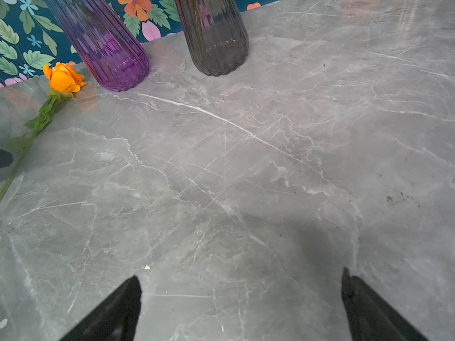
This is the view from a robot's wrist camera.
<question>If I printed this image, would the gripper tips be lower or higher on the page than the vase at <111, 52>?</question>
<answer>lower</answer>
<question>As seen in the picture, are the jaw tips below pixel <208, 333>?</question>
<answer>no</answer>
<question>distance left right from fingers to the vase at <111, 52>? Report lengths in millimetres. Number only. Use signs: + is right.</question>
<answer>-218</answer>
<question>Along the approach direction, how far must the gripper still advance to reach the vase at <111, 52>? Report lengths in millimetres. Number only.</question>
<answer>359</answer>
